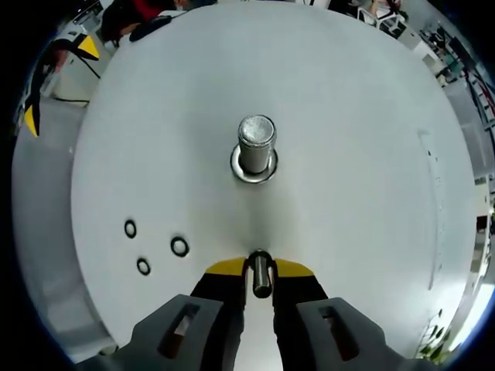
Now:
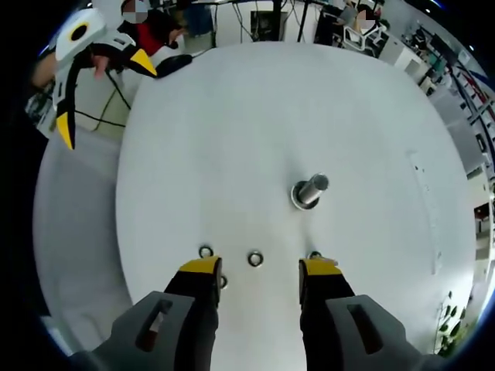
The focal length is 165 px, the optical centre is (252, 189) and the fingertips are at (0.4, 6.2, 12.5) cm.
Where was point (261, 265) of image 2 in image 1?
[188, 255]
